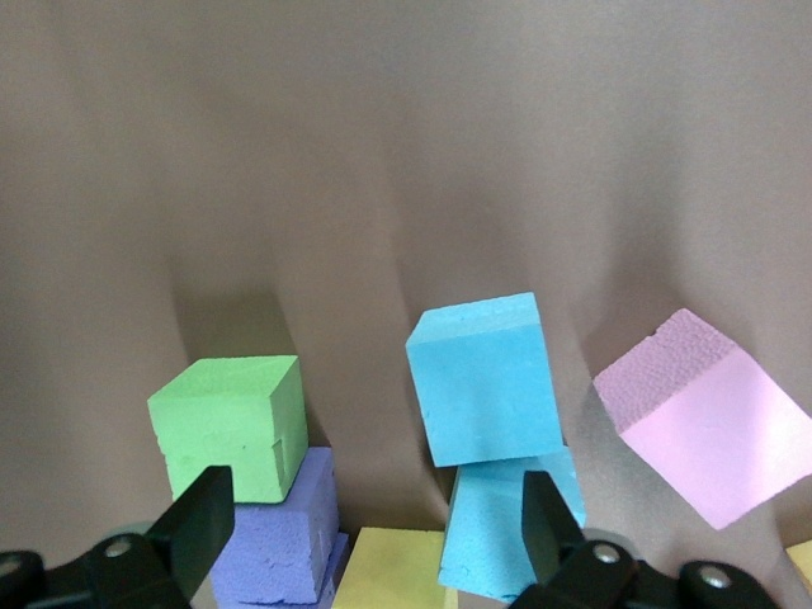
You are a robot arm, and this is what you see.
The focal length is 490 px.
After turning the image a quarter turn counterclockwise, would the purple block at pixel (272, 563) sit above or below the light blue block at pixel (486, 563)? below
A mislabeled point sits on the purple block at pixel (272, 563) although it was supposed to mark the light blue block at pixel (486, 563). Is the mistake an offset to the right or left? left
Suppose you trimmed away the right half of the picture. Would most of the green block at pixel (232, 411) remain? yes
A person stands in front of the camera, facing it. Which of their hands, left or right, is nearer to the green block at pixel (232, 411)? right
